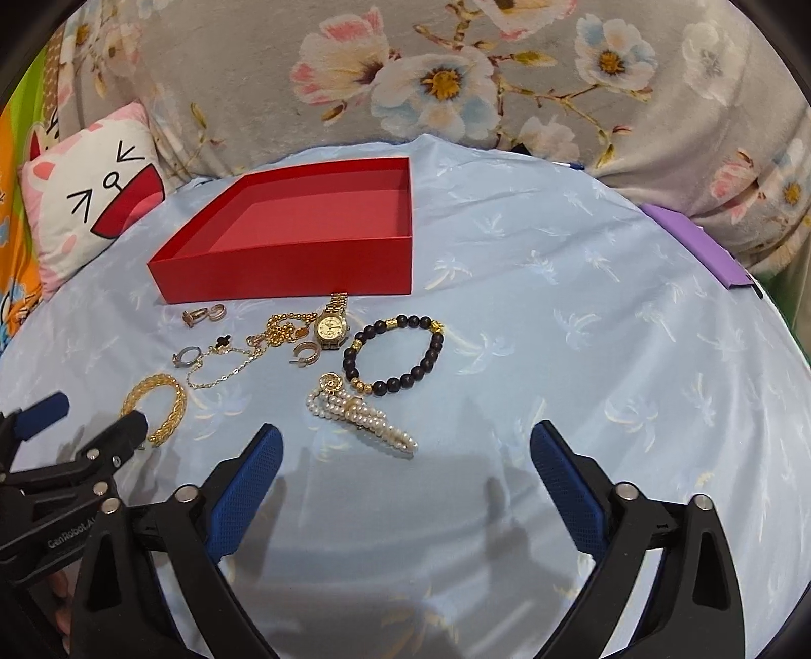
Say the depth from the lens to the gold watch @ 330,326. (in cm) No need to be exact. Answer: 20
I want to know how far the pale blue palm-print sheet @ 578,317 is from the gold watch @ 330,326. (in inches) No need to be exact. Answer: 7
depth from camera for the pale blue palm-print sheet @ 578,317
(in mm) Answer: 224
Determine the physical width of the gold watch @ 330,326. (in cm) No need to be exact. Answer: 2
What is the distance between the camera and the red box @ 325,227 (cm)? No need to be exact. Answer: 32
